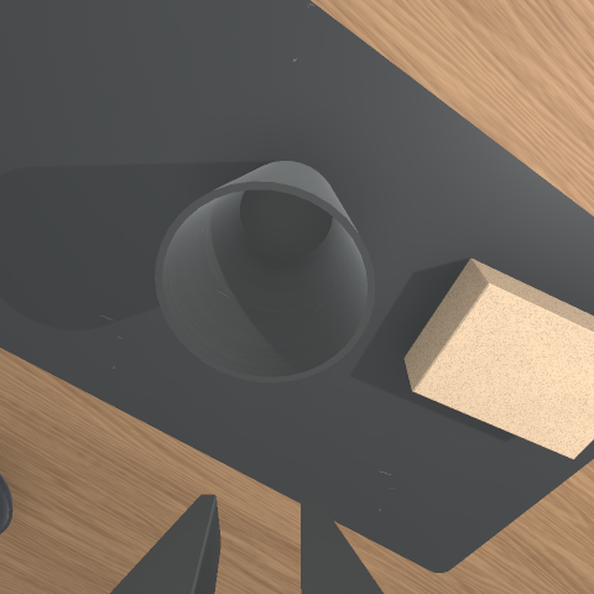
- Does the extended centerline of the gripper come within 0.9 in of the surface at (329, 175)?
= no
- Tell me the distance from the camera to the box located at (526, 361). Report lengths in inches. Leave out the unit.
= 11.3
- The box located at (526, 361), relative to the gripper: left side or right side?
= right
- does the surface at (125, 456) fall within 8 in of gripper tips
= no
